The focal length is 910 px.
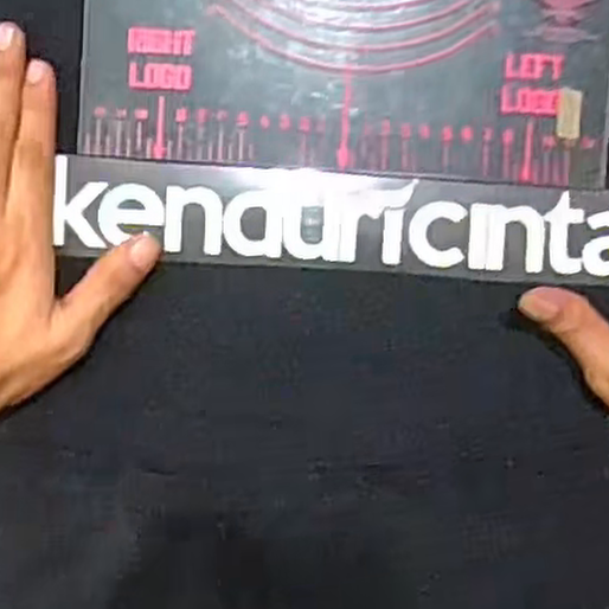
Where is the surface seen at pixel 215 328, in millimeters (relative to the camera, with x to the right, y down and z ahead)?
(-45, 12, 456)

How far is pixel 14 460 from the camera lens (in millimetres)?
461

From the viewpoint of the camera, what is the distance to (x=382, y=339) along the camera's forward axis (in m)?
0.463

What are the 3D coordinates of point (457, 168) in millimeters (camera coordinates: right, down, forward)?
(75, -67, 450)

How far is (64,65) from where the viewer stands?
0.435 metres

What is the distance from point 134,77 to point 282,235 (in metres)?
0.105

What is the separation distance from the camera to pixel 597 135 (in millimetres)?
453

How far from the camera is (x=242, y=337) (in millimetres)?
457

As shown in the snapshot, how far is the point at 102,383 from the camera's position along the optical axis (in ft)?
1.498

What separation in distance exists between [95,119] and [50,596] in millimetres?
242

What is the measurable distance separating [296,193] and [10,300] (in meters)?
0.146

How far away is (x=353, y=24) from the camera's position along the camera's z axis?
17.35 inches

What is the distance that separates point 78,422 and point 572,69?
0.301 m

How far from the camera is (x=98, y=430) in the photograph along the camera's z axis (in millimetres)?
459

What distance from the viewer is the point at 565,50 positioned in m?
0.447

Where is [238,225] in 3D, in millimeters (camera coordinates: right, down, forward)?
(-33, -39, 449)

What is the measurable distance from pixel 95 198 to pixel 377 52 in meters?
0.155

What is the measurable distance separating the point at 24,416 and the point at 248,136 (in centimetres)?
18.2
